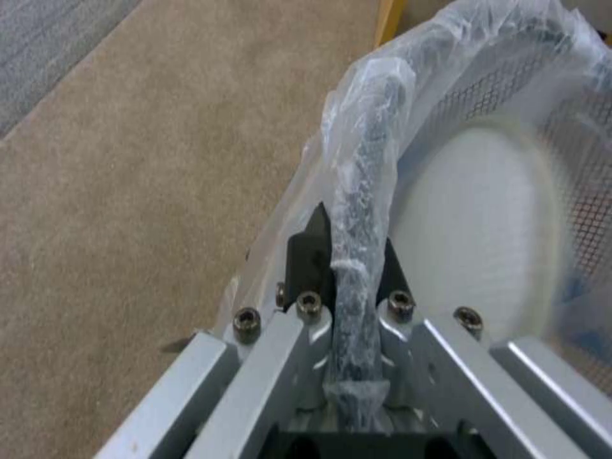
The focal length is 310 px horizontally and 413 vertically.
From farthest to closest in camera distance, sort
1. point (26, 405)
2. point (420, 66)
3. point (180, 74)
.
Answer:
1. point (180, 74)
2. point (26, 405)
3. point (420, 66)

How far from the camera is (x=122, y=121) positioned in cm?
52.2

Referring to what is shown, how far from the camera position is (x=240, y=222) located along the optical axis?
476 millimetres

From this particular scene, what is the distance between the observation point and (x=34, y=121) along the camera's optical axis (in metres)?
0.49

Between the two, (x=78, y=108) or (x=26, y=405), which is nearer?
(x=26, y=405)

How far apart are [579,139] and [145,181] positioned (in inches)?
19.78

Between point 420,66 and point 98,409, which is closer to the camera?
point 420,66

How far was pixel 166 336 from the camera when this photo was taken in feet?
1.26

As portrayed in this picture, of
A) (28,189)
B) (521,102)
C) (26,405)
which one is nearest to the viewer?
(521,102)

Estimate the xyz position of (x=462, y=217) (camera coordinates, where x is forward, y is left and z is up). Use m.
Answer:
(0.170, -0.087, 0.006)

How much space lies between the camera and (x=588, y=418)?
62mm

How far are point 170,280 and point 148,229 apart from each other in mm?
72

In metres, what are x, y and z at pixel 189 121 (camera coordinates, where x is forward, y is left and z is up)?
(0.550, 0.205, 0.147)

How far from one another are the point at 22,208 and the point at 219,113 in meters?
0.31

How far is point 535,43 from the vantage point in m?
0.14

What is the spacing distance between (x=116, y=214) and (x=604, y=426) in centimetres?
50.5

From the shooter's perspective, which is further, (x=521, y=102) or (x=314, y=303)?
(x=521, y=102)

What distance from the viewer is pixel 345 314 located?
0.318 ft

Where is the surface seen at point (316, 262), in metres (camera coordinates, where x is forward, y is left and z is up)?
(0.108, -0.004, -0.008)

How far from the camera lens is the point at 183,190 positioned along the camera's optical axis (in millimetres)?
483

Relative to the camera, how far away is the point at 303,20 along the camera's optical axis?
0.79 m

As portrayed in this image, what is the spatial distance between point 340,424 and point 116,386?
35.1 cm

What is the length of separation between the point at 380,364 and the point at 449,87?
105 millimetres
